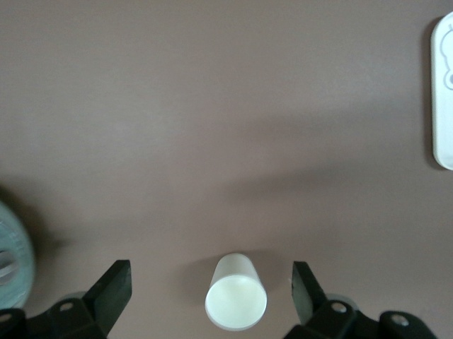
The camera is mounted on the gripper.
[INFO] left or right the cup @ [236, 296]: right
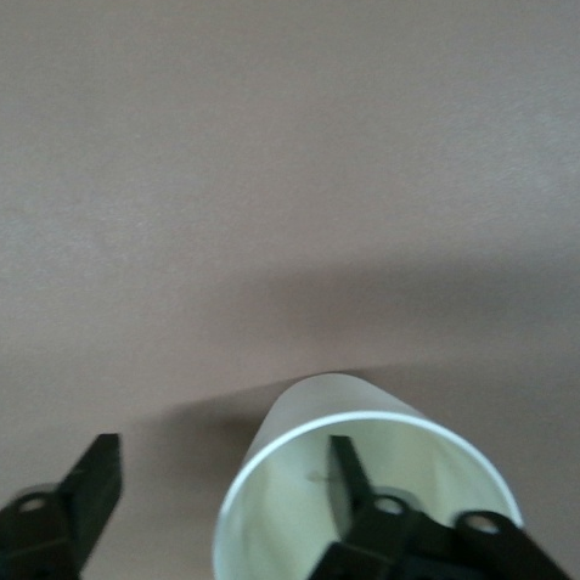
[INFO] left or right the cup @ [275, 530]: right
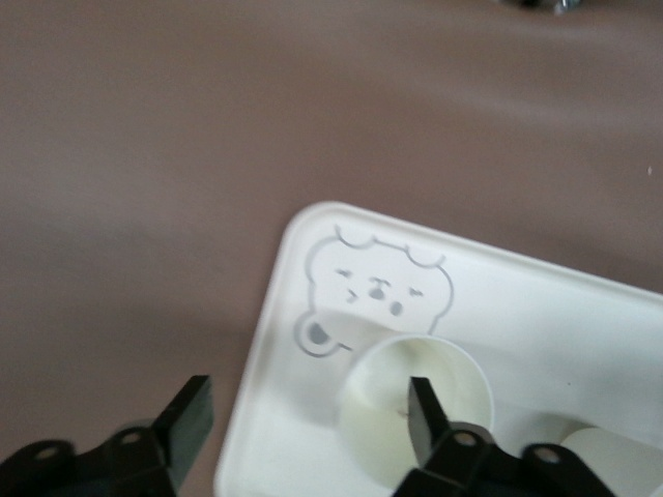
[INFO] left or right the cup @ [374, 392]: right
